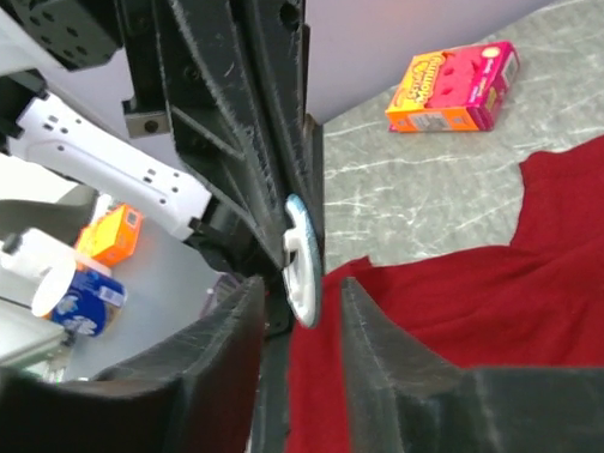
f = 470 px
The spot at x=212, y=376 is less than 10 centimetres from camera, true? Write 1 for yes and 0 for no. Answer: 1
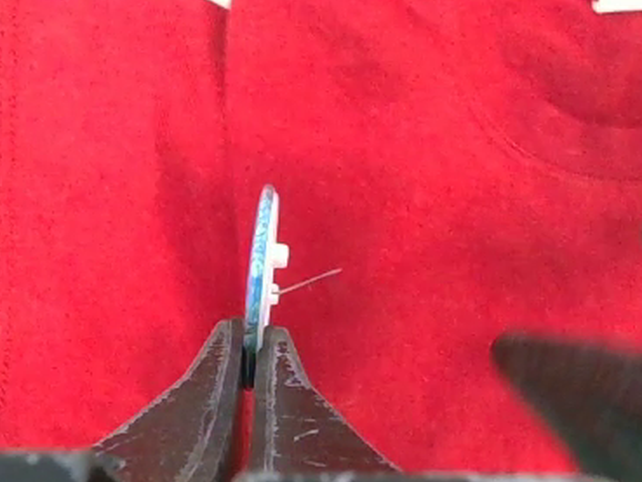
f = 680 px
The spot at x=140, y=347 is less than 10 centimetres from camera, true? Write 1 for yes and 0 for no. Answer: 0
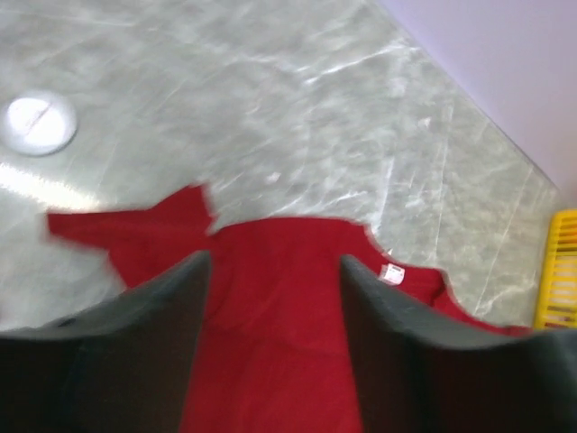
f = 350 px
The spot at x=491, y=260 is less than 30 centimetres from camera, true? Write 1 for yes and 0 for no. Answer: 0
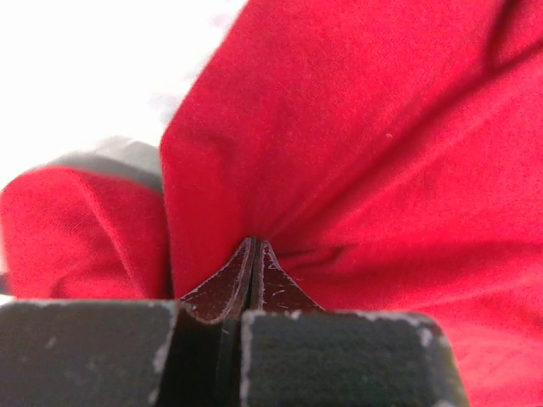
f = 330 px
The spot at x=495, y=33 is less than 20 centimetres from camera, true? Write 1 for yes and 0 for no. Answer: 1
